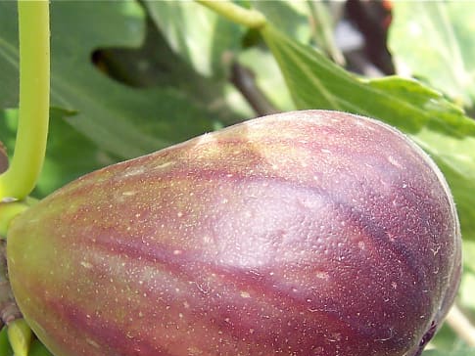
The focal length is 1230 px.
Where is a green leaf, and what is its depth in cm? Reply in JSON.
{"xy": [411, 120], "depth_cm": 19.3}
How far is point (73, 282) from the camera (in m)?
0.146
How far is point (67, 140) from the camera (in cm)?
22.1
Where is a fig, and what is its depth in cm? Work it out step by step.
Pixel: (246, 279)
Edge pixels: (23, 310), (457, 247)
Apparent size = √((457 − 23)² + (310 − 247)²) = 439 px
Actual size ≈ 5.1 cm
Distance from the camera = focal length × actual size ÷ apparent size = 1230 × 5.1 ÷ 439 = 14.3 cm
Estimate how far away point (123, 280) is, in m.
0.143
